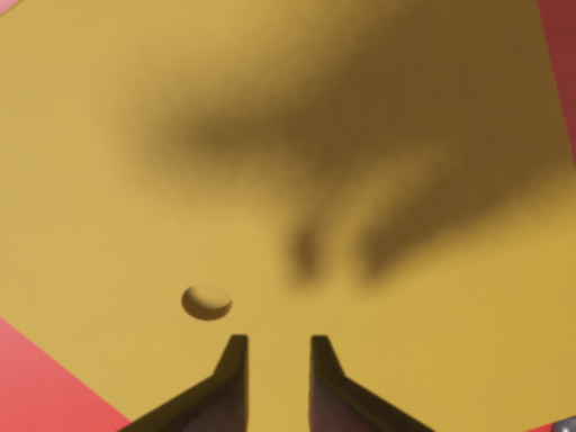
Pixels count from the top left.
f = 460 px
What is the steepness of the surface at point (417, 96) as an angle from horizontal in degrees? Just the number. 0
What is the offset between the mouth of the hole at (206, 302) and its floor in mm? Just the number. 5
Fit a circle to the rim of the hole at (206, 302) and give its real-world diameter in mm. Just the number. 14
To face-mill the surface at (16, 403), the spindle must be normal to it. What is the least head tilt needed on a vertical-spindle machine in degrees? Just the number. 0
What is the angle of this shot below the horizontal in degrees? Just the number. 58
